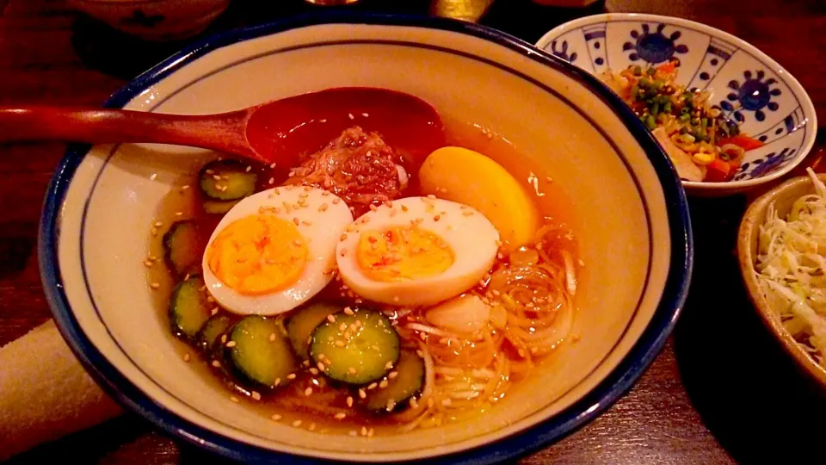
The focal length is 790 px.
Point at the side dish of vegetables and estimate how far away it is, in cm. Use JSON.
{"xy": [684, 121], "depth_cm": 34.9}
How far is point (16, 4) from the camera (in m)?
0.388
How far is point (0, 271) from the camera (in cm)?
28.4
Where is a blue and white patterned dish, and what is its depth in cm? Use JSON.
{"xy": [704, 70], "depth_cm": 37.8}
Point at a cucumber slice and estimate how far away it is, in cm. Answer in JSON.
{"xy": [355, 346], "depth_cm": 24.8}
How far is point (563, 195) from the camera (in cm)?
27.8
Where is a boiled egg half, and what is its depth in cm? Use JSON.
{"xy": [416, 251], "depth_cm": 26.6}
